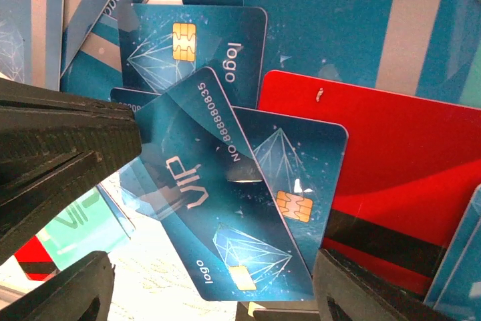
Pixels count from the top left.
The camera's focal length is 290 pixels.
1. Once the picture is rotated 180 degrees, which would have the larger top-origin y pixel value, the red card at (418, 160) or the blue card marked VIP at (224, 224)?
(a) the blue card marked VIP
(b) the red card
(b)
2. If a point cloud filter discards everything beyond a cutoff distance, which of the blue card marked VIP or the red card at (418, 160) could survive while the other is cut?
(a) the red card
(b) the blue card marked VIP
(a)
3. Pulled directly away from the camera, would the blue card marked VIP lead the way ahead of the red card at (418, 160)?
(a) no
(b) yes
(b)
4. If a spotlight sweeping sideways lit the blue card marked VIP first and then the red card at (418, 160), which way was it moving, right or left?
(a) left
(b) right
(b)
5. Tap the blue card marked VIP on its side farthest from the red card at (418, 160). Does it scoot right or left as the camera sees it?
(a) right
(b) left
(a)
